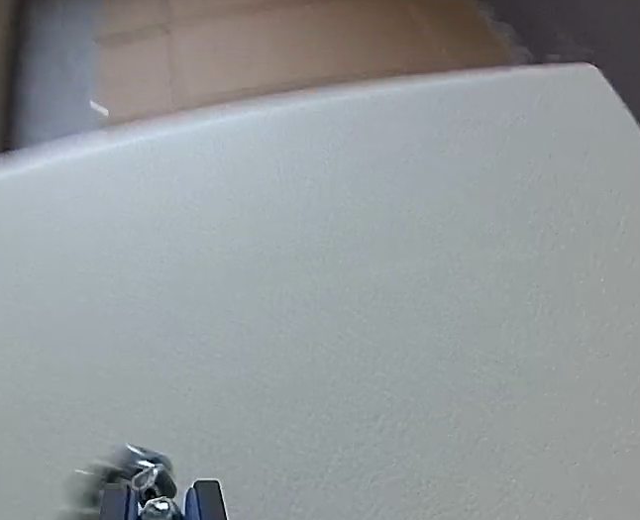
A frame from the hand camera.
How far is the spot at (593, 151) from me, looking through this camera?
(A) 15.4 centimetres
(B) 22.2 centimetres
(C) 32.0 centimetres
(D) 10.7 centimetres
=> B
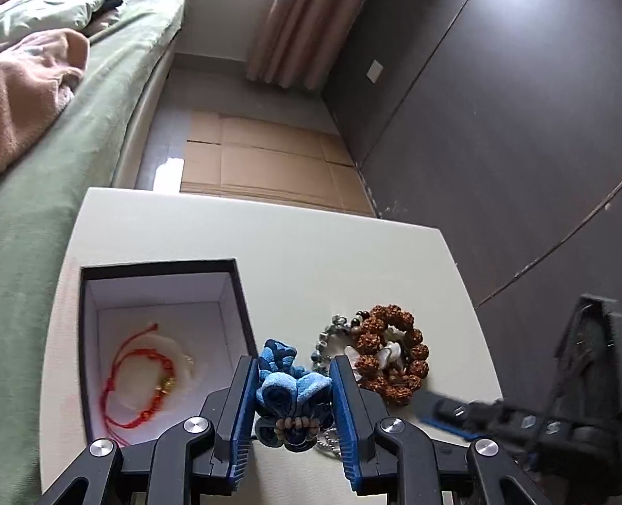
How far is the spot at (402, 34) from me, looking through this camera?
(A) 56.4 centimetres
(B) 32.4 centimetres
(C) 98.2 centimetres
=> C
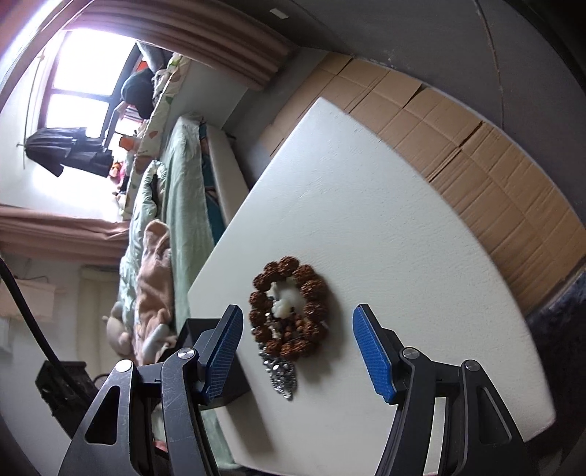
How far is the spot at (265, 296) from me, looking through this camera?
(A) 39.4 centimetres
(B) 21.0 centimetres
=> B
